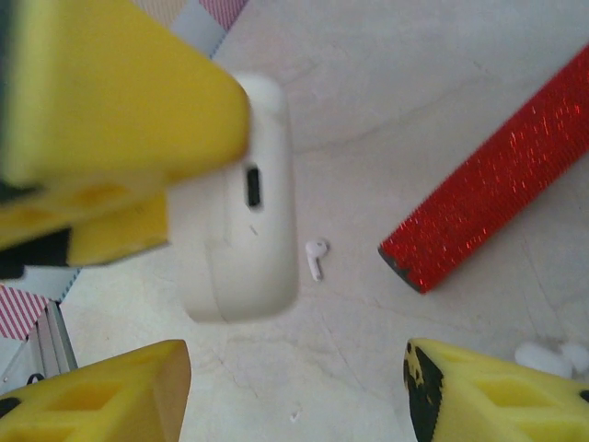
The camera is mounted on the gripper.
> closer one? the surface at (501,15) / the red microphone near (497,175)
the red microphone near (497,175)
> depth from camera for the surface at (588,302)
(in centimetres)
16.8 centimetres
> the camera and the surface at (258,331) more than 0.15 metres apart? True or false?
true
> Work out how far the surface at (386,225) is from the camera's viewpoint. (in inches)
10.2 inches
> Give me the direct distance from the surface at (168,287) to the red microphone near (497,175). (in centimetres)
34.4 centimetres
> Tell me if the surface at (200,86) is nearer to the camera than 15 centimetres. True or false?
true
